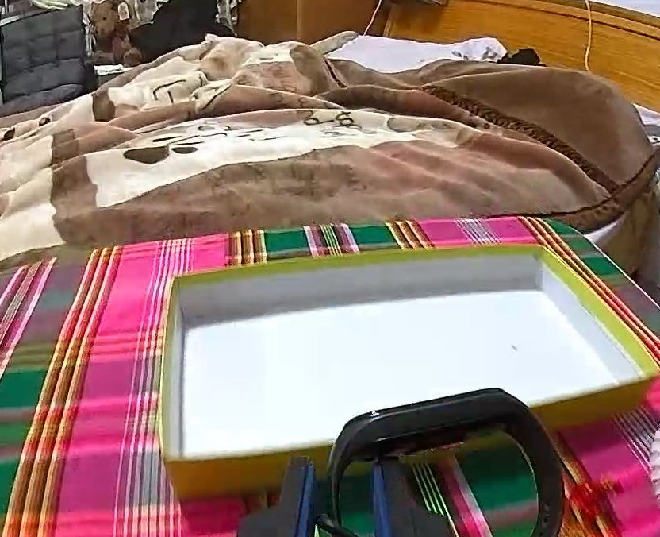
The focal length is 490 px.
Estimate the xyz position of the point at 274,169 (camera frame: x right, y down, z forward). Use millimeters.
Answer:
(-85, -151, 730)

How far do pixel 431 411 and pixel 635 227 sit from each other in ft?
2.952

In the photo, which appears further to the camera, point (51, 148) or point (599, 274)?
point (51, 148)

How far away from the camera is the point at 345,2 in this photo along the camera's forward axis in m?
1.890

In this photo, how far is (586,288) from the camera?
12.38 inches

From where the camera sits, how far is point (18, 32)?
184.6 centimetres

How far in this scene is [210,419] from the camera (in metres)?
0.249

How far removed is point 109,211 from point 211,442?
0.473m

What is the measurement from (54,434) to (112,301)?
5.17 inches

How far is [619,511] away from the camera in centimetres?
19.6

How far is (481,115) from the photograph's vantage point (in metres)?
0.976

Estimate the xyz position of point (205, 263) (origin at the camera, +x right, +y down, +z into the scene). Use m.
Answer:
(-0.101, -0.006, 0.391)

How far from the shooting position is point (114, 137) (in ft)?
2.936

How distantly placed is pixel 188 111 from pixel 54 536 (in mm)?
1013

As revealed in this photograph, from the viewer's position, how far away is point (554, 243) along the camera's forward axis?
446 millimetres

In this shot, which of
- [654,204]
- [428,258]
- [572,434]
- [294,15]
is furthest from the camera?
[294,15]

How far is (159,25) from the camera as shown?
2120 mm

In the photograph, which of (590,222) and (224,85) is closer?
(590,222)

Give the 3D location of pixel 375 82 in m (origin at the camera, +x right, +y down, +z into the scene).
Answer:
(0.120, -0.516, 1.271)

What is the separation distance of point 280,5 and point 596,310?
6.895ft

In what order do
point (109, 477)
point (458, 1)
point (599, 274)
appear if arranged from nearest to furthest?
point (109, 477) < point (599, 274) < point (458, 1)

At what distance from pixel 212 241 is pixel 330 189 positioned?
1.009 ft

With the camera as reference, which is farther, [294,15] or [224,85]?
[294,15]
